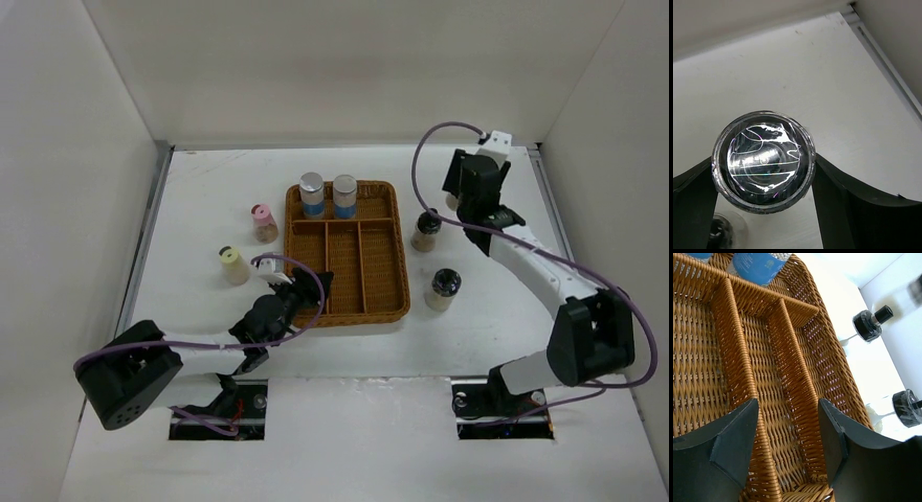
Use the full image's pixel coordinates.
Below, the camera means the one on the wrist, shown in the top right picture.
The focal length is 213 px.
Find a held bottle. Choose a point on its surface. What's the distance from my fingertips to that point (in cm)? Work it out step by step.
Where the fingertips would meet: at (765, 159), depth ≈ 14.9 cm
Held bottle: at (760, 154), depth ≈ 12.4 cm
Ahead = object depth - fingertip depth = 12.4 - 14.9 = -2.5 cm
Right of the fingertips ≈ -0.2 cm
Down from the fingertips ≈ -0.6 cm
Straight-line distance = sqrt(ahead^2 + right^2 + down^2) = sqrt((-2.5)^2 + (-0.2)^2 + (-0.6)^2) = 2.6 cm
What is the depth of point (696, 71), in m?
0.424
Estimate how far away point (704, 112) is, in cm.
38.9
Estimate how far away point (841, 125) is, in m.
0.373
